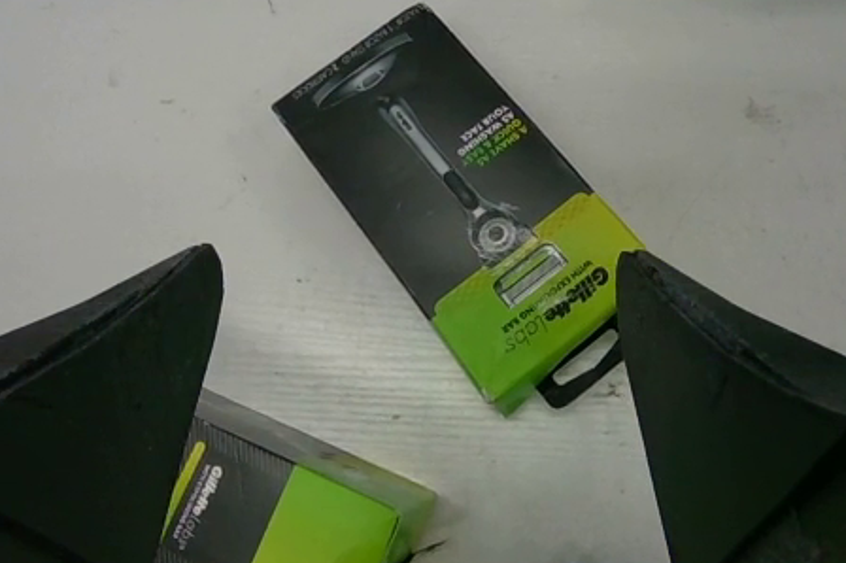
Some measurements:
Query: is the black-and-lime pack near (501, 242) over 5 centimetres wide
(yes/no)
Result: Yes.
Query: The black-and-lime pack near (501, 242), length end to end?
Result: Approximately 20.0 centimetres.
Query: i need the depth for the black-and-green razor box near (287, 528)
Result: Approximately 26.8 centimetres.
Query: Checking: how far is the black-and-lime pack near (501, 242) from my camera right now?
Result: Approximately 34.0 centimetres.
